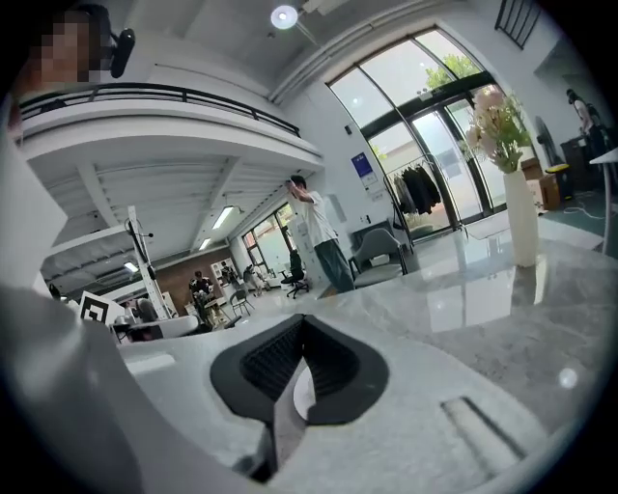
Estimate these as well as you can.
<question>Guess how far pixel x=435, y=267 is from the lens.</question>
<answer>38.7cm</answer>
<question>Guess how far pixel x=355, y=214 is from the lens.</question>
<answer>299.4cm</answer>
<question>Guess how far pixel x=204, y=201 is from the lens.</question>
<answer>274.3cm</answer>
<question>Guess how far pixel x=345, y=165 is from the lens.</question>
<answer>284.2cm</answer>
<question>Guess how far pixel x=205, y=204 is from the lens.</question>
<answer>286.4cm</answer>
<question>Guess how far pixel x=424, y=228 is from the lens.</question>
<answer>254.3cm</answer>
